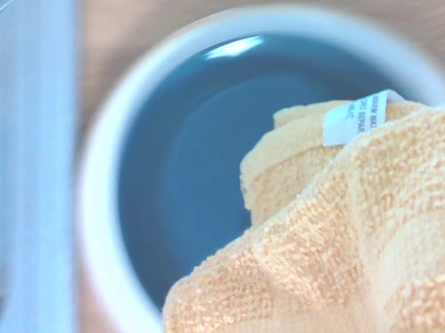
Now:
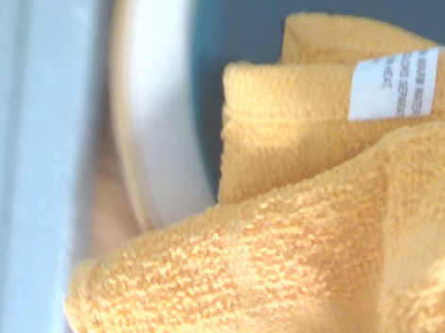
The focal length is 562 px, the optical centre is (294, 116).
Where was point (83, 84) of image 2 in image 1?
[62, 231]
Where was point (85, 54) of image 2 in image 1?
[62, 214]
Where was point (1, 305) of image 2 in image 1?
out of view
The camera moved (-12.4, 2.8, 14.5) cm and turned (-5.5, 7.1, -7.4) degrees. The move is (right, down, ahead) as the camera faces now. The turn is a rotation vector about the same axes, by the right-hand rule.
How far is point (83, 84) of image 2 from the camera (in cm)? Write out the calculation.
In image 1: (62, 231)
Lens distortion: small
Corrected for the turn = (62, 231) rotated by (5.5, -7.1, 7.4) degrees = (-31, 144)
Shift in x = -31 - 83 = -114 px
Pixels from centre = -31 - 294 = -325 px
Depth = (focal length * move right - pixels from centre * move ahead) / shift = (562 * (-12.4) - (-325) * 14.5) / (-114) = (-6968.8 - (-4712.5)) / (-114) = -2256.3 / (-114) = 19.8 cm
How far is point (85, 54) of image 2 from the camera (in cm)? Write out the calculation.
In image 1: (62, 214)
Lens distortion: small
Corrected for the turn = (62, 214) rotated by (5.5, -7.1, 7.4) degrees = (-29, 127)
Shift in x = -29 - 85 = -114 px
Pixels from centre = -29 - 294 = -323 px
Depth = (focal length * move right - pixels from centre * move ahead) / shift = (562 * (-12.4) - (-323) * 14.5) / (-114) = (-6968.8 - (-4683.5)) / (-114) = -2285.3 / (-114) = 20.0 cm
